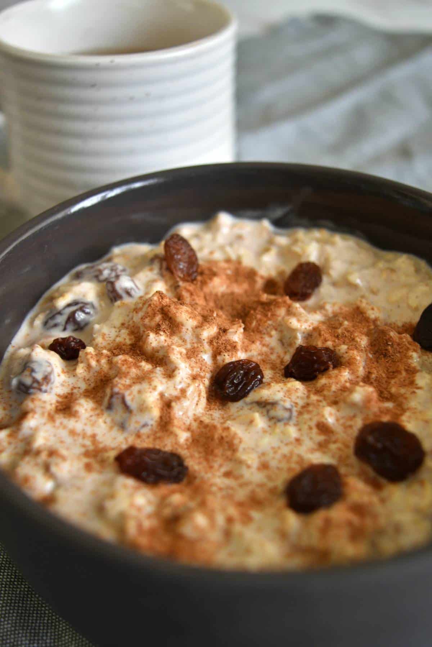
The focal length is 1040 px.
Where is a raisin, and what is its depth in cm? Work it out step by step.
Location: (152, 465)
Edges: (115, 458), (187, 472)
Size in the image = √((187 - 115)² + (472 - 458)²) = 73 px
Physical size ≈ 1.6 cm
Depth = focal length × physical size / size in the image = 1040 × 1.6 / 73 = 22.8 cm
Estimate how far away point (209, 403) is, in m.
0.254
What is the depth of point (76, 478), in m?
0.227
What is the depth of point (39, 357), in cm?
25.7
